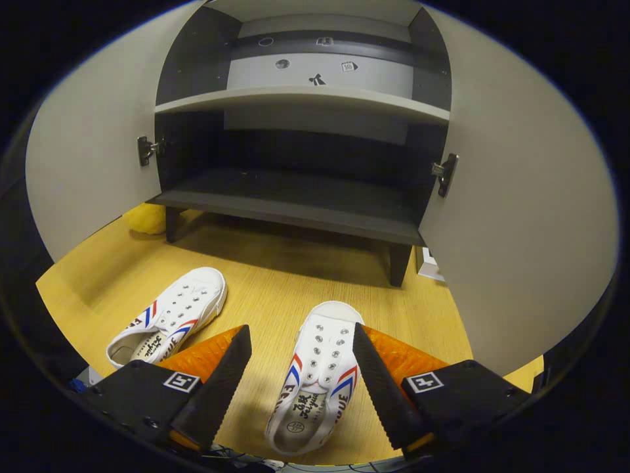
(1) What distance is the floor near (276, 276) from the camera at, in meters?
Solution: 0.325 m
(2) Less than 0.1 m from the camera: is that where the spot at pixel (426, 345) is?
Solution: nope
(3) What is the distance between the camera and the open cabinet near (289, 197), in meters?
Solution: 0.319 m
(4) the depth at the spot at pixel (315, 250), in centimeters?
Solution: 39.3 cm
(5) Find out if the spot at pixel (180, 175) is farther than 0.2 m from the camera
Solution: yep
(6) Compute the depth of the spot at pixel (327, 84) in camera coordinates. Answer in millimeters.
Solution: 375 mm
